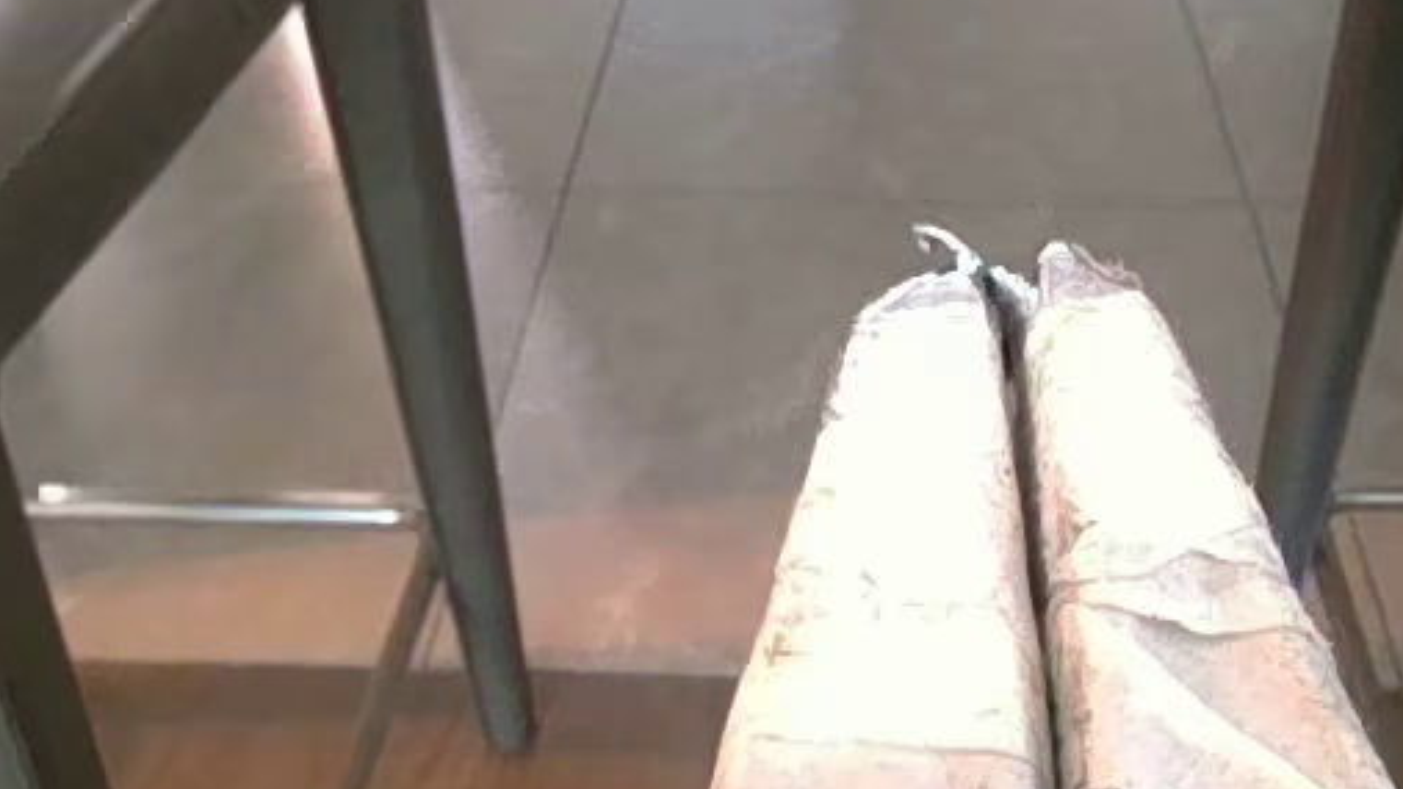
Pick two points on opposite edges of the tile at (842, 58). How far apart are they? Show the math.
Physical size ~ 57.2 cm
Opposite edges: (612, 54), (1198, 65)
Size in pixels = sqrt((1198 - 612)**2 + (65 - 54)**2) = 586 px
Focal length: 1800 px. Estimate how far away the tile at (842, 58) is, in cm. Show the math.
Distance = focal length * physical size / size in pixels = 1800 * 57.2 / 586 = 175.7 cm
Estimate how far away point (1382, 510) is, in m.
1.22
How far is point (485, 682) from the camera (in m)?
1.00
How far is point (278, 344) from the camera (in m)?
1.33
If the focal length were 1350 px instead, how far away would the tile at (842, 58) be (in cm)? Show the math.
Distance = focal length * physical size / size in pixels = 1350 * 57.2 / 586 = 131.8 cm
